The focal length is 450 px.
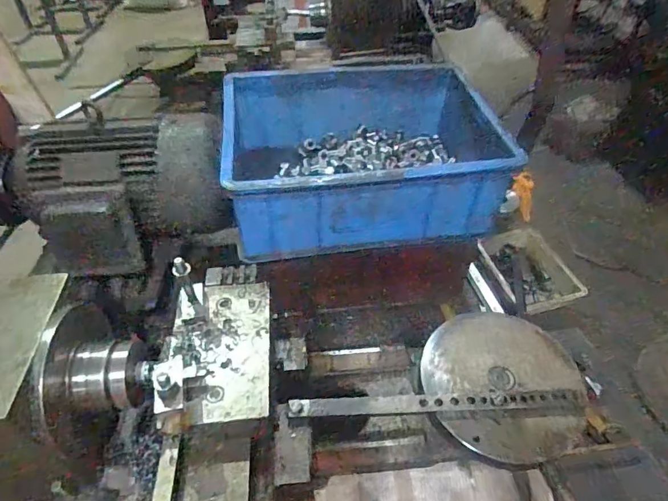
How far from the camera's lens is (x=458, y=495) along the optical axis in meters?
0.56

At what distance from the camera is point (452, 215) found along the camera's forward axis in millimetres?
655

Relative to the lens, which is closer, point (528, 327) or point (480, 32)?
point (528, 327)

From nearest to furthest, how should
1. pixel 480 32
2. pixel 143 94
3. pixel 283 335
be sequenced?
pixel 283 335 < pixel 480 32 < pixel 143 94

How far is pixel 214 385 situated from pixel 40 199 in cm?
35.7

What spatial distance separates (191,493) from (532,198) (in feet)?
2.75

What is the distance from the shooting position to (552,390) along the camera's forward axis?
1.729 ft

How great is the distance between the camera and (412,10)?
46.76 inches

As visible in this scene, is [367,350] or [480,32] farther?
[480,32]

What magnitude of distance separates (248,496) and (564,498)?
320 mm

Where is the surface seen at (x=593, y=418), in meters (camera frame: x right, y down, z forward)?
(0.370, 0.241, 0.648)

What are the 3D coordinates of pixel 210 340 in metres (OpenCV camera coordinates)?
(-0.144, 0.104, 0.526)

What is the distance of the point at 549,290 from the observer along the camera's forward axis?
80.7 centimetres

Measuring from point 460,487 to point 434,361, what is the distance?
0.534ft

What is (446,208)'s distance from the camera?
641 millimetres

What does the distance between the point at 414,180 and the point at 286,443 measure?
0.36 metres

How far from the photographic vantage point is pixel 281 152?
0.81 meters

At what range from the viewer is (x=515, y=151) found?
1.943 feet

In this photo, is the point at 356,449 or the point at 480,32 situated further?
the point at 480,32

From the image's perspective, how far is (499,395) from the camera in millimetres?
519

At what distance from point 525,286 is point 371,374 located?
0.39 m

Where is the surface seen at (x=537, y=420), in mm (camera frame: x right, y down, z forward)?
(229, 192, 510)

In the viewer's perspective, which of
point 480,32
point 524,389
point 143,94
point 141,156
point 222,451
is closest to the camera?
point 222,451
